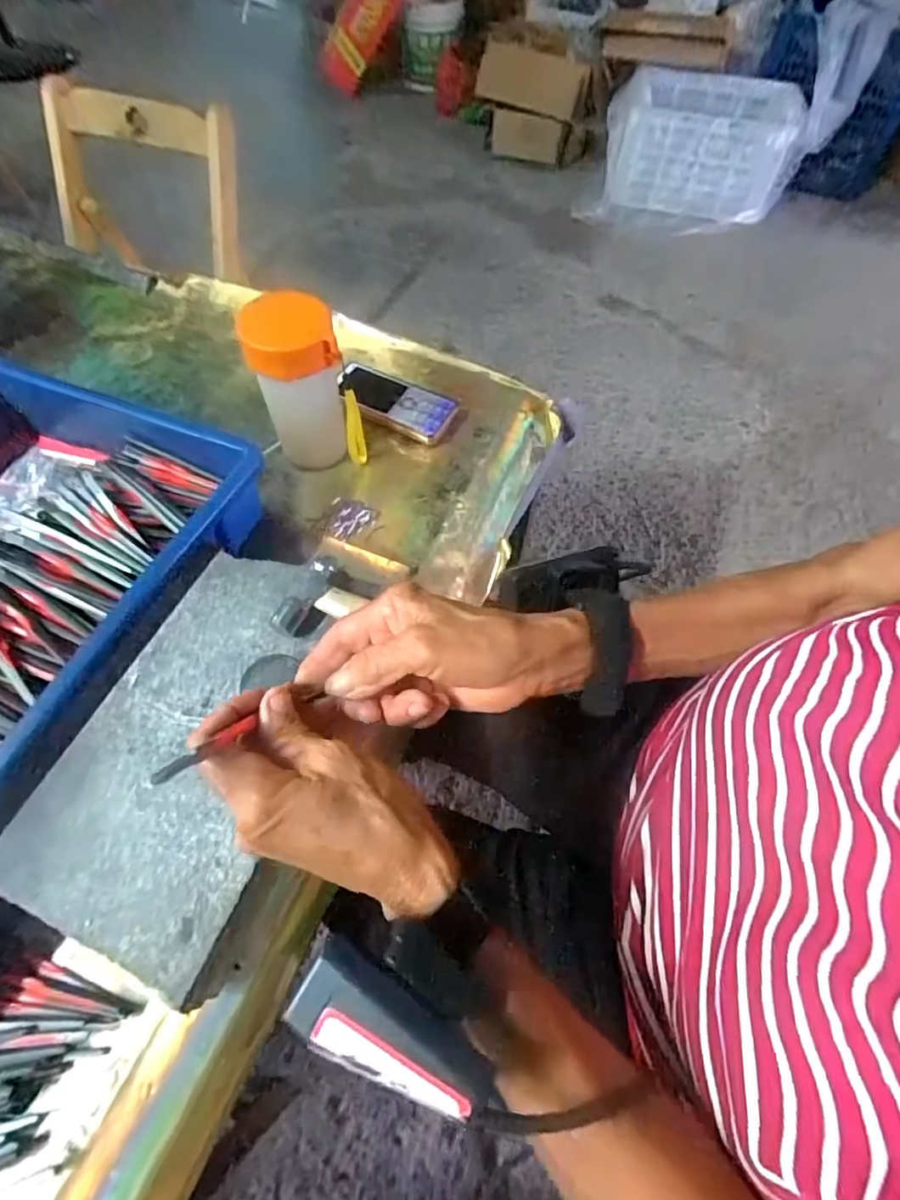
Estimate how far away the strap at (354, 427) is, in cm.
48.9
